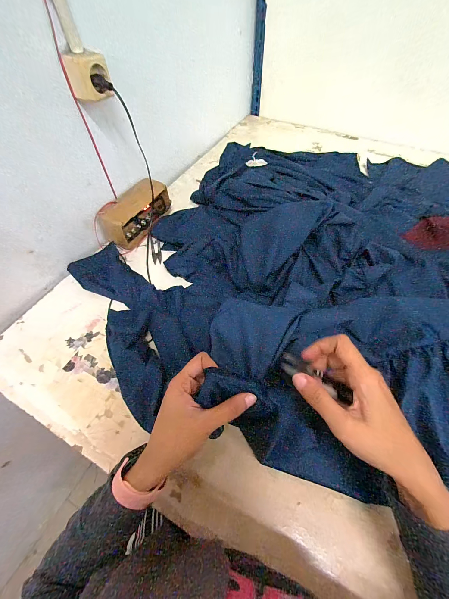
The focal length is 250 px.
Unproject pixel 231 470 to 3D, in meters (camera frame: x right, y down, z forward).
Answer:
(0.011, 0.256, 0.359)

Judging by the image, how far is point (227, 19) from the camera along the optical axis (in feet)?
2.44

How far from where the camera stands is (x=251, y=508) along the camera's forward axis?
337 mm

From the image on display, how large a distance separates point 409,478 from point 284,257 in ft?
1.22

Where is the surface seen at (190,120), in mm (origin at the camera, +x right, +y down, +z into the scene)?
(-105, -549, 789)

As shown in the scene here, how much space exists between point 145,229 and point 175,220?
0.08 m

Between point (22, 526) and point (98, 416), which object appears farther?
point (22, 526)

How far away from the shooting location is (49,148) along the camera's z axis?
0.48 meters

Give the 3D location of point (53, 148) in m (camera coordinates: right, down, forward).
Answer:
(-0.325, -0.286, 0.486)

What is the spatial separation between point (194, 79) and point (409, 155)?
0.71 meters

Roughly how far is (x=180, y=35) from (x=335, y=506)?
1058 millimetres

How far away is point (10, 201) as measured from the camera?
0.44 m

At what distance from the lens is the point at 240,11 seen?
765mm

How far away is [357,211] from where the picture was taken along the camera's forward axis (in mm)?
572

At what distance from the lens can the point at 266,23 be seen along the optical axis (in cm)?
81.2

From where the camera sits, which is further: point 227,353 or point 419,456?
point 227,353

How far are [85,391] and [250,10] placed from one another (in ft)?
3.78

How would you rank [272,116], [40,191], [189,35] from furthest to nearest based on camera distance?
1. [272,116]
2. [189,35]
3. [40,191]

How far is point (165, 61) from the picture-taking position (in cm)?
66.2

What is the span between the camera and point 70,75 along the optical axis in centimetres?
44.4

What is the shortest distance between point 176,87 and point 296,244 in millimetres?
597

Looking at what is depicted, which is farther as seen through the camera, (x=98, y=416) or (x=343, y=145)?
(x=343, y=145)

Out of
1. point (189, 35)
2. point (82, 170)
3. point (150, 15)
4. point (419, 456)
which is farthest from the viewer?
point (189, 35)
